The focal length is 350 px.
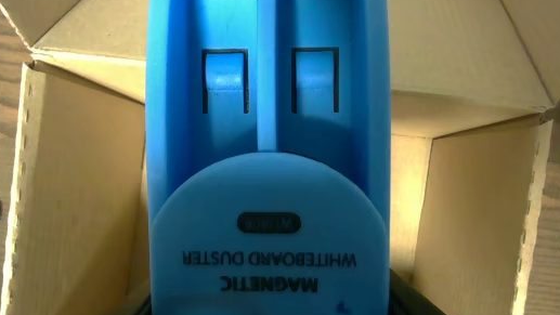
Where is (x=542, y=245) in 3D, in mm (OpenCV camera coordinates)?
(160, 54, 213)

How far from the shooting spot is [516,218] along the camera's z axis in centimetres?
12.8

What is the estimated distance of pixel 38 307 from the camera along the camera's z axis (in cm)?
14.5

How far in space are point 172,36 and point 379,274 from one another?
0.069 meters

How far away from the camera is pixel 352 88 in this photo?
3.39 inches

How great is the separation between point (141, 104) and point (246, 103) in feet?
0.508

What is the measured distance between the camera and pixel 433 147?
0.216 m

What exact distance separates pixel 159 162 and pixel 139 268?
0.597 ft

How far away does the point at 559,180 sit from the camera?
0.700 feet

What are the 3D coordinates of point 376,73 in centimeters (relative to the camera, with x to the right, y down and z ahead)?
(2.1, -1.9, 7.8)

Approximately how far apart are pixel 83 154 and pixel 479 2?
19.0cm

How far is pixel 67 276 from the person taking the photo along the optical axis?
16.3 centimetres

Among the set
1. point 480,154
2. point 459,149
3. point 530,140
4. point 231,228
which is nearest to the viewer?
point 231,228

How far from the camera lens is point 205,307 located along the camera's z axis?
0.071m

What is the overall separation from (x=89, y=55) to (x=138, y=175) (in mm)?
107

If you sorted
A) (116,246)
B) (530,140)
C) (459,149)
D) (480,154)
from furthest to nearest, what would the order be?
(116,246) > (459,149) > (480,154) > (530,140)

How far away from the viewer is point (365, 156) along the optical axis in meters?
0.080

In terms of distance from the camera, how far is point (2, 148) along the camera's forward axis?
0.238 meters

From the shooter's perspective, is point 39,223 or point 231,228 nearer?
point 231,228

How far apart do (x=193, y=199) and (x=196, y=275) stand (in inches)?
0.62

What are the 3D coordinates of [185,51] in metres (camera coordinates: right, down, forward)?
(-0.023, -0.026, 0.086)

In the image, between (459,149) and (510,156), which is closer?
(510,156)
